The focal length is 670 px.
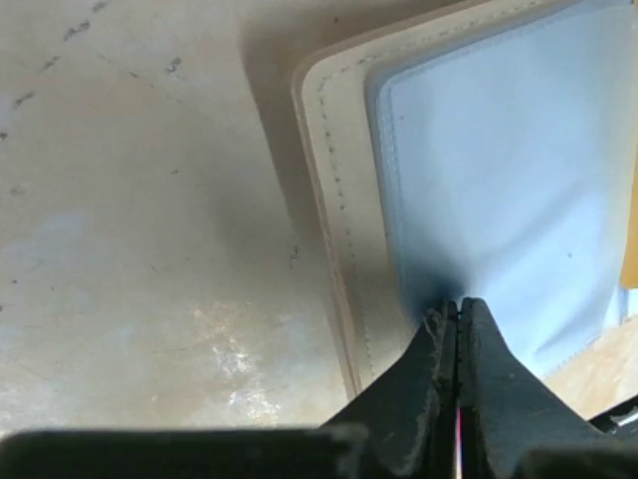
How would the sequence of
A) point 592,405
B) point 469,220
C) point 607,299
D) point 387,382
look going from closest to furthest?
point 387,382 → point 469,220 → point 607,299 → point 592,405

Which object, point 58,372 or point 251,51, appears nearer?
point 251,51

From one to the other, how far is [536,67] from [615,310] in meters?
0.085

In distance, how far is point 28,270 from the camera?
0.116 m

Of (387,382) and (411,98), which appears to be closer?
(387,382)

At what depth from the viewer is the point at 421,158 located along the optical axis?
12.5cm

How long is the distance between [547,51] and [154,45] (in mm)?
69

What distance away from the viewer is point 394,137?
120 mm

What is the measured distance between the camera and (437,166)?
0.416 feet

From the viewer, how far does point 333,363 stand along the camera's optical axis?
0.151 metres

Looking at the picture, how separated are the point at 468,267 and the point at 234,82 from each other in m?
0.066

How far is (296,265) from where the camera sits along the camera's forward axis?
132 mm

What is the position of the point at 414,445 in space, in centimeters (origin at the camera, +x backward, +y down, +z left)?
(-7.1, 2.2, -1.0)

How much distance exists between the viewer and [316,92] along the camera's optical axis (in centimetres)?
11.1

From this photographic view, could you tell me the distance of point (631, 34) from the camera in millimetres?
124

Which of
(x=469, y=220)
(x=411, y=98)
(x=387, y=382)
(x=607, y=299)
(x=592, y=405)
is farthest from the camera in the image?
(x=592, y=405)

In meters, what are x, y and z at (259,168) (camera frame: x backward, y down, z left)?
(-0.118, -0.012, 0.009)

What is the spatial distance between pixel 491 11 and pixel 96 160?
69mm

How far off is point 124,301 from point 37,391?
23 millimetres

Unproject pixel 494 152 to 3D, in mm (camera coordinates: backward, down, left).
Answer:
(-129, -17, -35)

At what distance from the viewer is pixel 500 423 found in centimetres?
7.8

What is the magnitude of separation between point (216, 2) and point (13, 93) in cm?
3.0
